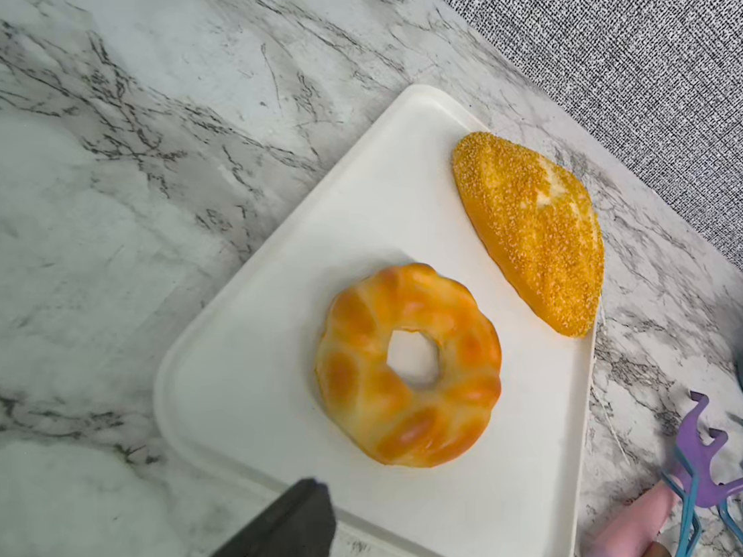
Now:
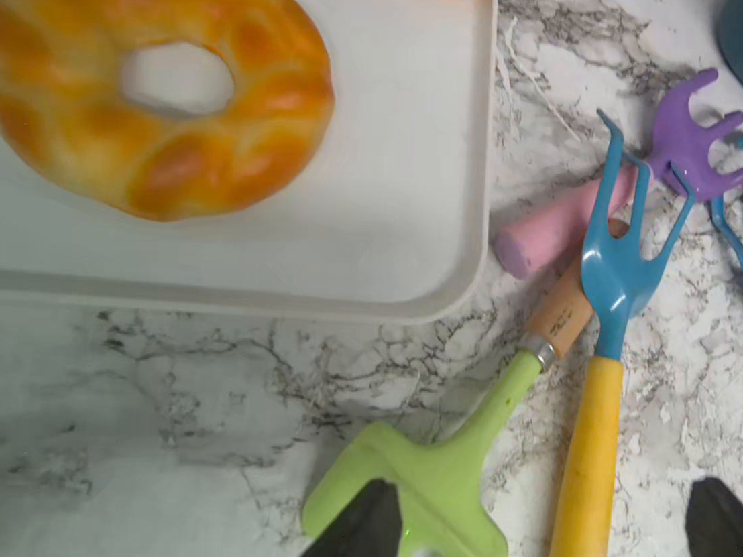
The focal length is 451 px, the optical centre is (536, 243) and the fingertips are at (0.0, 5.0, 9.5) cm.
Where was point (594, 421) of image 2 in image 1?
out of view
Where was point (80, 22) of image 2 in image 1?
[391, 315]
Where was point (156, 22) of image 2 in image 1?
[420, 321]
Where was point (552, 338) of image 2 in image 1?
out of view
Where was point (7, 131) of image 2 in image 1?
[324, 376]
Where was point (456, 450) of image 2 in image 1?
out of view
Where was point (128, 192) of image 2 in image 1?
[381, 439]
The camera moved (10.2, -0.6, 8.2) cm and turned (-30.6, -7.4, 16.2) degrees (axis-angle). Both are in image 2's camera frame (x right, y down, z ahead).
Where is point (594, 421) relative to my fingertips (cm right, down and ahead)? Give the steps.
In image 1: out of view, so can't triangulate
Depth ≈ 19.8 cm
Right of the camera ≈ 2.5 cm
Down from the camera ≈ 7.3 cm
Offset = (right, down, depth) − fingertips = (2.5, 7.3, 19.8) − (0.0, 5.0, 9.5) = (2.5, 2.3, 10.3) cm
Is that point where the fingertips would close? no
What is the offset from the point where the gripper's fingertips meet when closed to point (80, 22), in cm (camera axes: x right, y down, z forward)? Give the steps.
In image 1: (391, 315)
Lens distortion: small
Without the rotation = (391, 315) rotated by (30.6, 7.4, -16.2) degrees = (440, 101)
Parallax in x = 440 − 80 = 360 px
Pixels from centre = 440 − 536 = -96 px
Depth = (focal length × move right − pixels from centre × move ahead) / parallax = (451 × 10.2 − (-96) × 8.2) / 360 = (4600.2 − (-787.2)) / 360 = 5387.4 / 360 = 15.0 cm
Right of the camera ≈ -15.2 cm
Down from the camera ≈ -6.9 cm
Offset = (right, down, depth) − fingertips = (-15.2, -6.9, 15.0) − (0.0, 5.0, 9.5) = (-15.2, -11.9, 5.5) cm
Is that point where the fingertips would close? no
